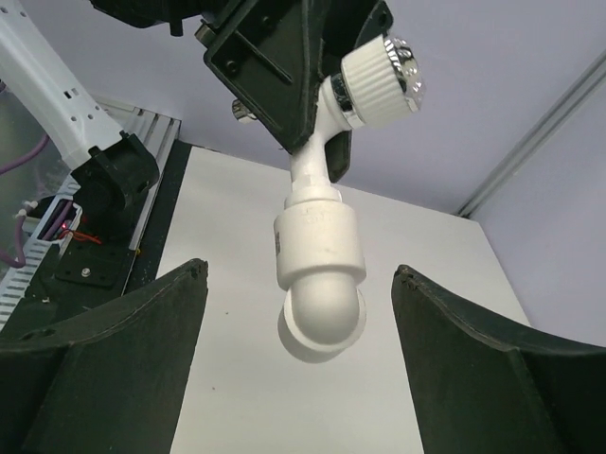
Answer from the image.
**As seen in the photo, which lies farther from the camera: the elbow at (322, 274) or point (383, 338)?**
point (383, 338)

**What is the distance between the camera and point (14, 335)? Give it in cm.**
39.5 cm

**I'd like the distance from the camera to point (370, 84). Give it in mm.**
164 mm

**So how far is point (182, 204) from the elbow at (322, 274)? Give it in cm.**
51.6 cm

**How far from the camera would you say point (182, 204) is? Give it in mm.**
608 mm

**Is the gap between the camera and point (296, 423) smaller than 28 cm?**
no

